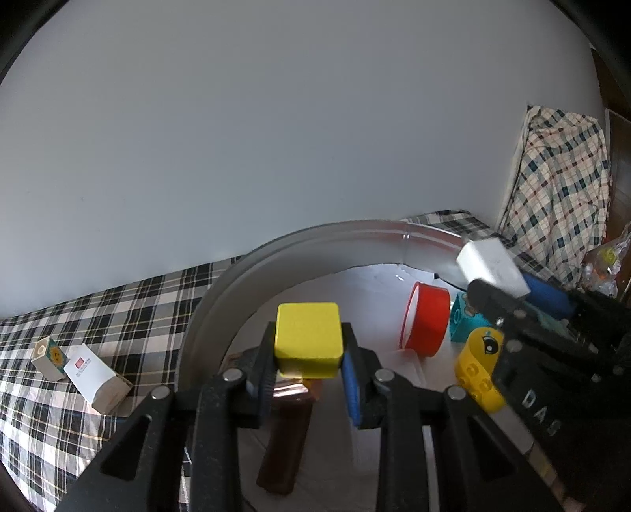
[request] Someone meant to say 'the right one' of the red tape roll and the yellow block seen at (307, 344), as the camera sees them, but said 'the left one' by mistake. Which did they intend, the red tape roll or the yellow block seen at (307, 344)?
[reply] the red tape roll
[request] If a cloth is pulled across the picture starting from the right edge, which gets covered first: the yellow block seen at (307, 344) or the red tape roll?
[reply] the red tape roll
